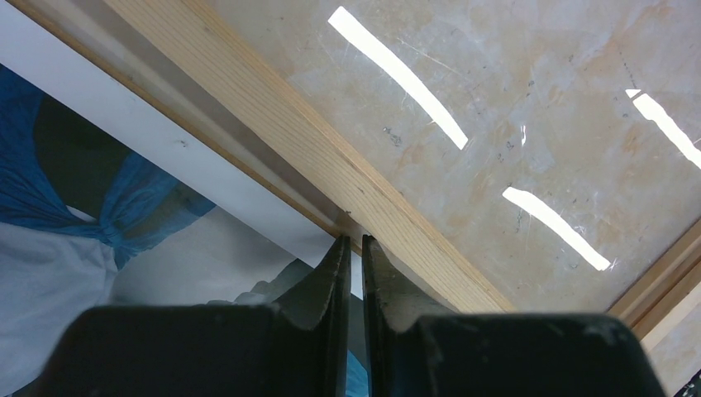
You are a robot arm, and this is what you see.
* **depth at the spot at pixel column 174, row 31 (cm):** 11.1
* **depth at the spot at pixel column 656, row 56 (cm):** 17.3
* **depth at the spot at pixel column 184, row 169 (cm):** 12.8
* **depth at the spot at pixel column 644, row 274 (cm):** 21.8
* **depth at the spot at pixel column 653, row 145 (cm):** 18.9
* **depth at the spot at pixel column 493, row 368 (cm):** 3.0
